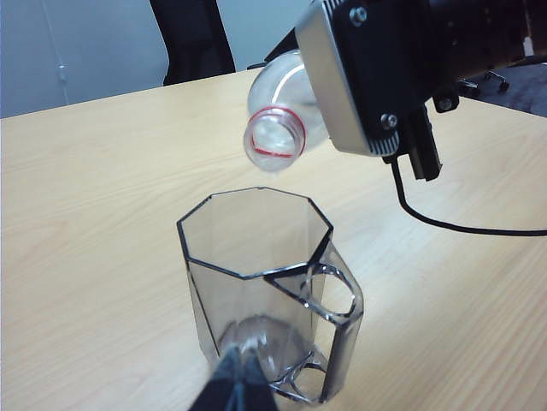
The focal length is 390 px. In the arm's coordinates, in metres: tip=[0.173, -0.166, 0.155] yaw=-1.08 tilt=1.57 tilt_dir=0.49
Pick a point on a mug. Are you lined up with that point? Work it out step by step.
Mug: at (256, 282)
Where the gripper would land if it went straight down: below the picture
Error right in the picture ≈ -0.003 m
Error up in the picture ≈ 0.070 m
Picture right, in the arm's axes = (cos(yaw), sin(yaw)) = (cos(-1.08), sin(-1.08)) = (0.471, -0.882)
Picture up, in the arm's axes = (-sin(yaw), cos(yaw)) = (0.882, 0.471)
Move = error right * picture right + error up * picture up = -0.003 * (0.471, -0.882) + 0.070 * (0.882, 0.471) = (0.060, 0.036) m
Target = tip + move = (0.173, -0.166) + (0.060, 0.036) = (0.233, -0.130) m
Length of the move = sqrt(0.060^2 + 0.036^2) = 0.070 m
Lined up (within 0.02 m)? 0.070 >= 0.02, so no
